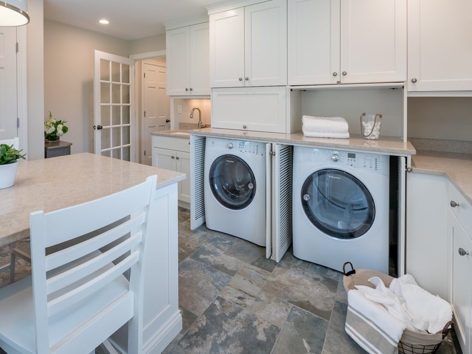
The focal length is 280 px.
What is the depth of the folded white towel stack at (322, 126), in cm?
236.1
